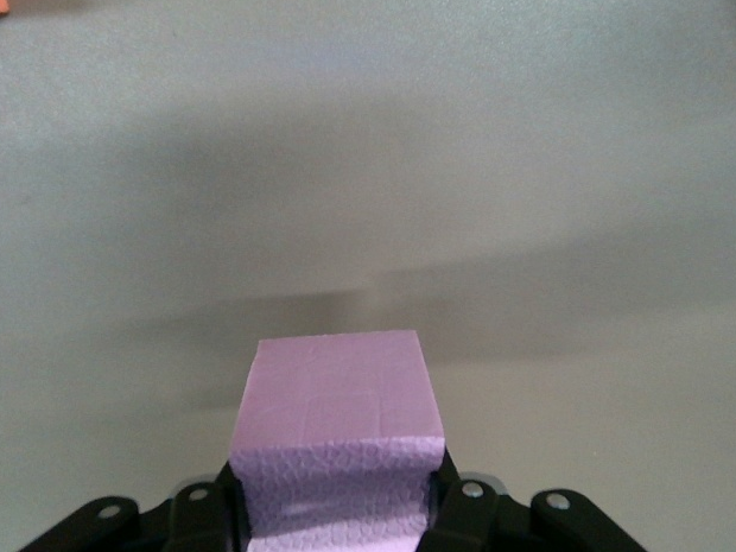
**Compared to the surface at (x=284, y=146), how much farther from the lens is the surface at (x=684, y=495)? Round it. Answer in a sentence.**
The depth gap between the surface at (x=284, y=146) and the farther surface at (x=684, y=495) is 9 cm.

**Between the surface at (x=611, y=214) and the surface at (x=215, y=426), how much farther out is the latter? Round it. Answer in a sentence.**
The distance from the camera to the surface at (x=215, y=426) exceeds that to the surface at (x=611, y=214) by 6 cm.

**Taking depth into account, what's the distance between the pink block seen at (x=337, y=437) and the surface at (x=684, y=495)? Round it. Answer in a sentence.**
Measured point to point, the pink block seen at (x=337, y=437) and the surface at (x=684, y=495) are 31 cm apart.

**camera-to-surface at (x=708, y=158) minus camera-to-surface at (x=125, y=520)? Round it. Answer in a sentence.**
Behind the surface at (x=125, y=520), at a greater camera distance, sits the surface at (x=708, y=158), by 11 cm.

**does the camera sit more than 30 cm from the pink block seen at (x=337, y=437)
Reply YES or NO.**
NO

